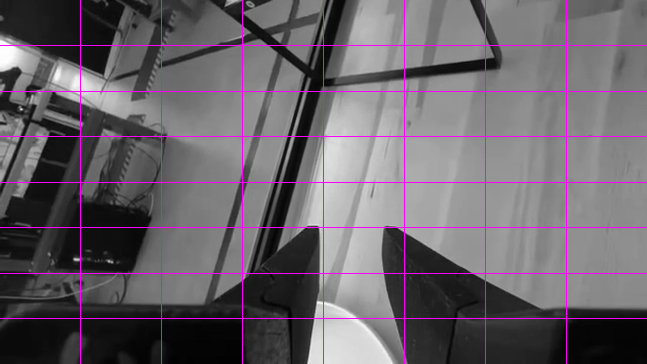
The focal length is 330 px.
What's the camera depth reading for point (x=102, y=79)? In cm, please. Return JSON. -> {"estimate_cm": 366.0}
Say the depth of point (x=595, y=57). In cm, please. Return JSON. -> {"estimate_cm": 23.1}
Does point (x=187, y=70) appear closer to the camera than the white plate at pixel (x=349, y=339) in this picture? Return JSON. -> {"estimate": false}
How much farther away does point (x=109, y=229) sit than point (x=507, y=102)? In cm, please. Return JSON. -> {"estimate_cm": 201.5}
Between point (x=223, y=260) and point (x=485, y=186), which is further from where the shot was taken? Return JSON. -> {"estimate": "point (x=223, y=260)"}
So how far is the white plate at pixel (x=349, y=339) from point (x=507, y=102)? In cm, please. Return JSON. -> {"estimate_cm": 24.1}
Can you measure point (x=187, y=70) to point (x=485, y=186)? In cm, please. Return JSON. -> {"estimate_cm": 299.8}
